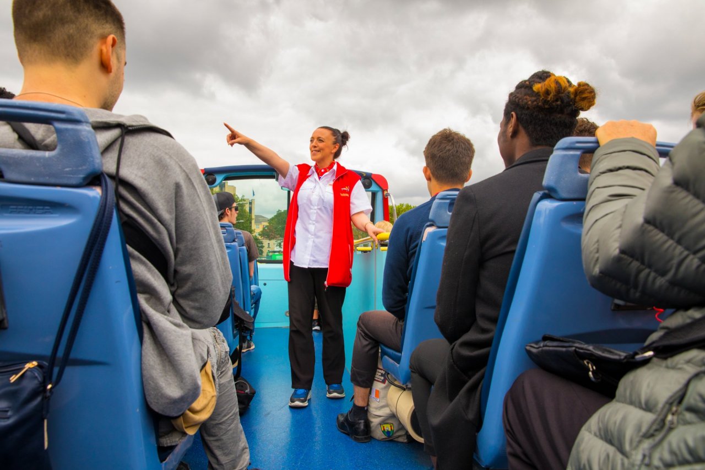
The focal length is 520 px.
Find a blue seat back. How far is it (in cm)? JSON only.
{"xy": [551, 293], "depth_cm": 117.9}
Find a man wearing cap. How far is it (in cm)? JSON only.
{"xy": [249, 245], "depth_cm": 425.9}
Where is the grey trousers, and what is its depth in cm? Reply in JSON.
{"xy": [370, 343], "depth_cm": 222.4}
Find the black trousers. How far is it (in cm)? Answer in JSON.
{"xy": [301, 327], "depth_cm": 259.2}
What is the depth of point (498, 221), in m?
1.322
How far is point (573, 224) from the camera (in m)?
1.165
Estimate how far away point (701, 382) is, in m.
0.787
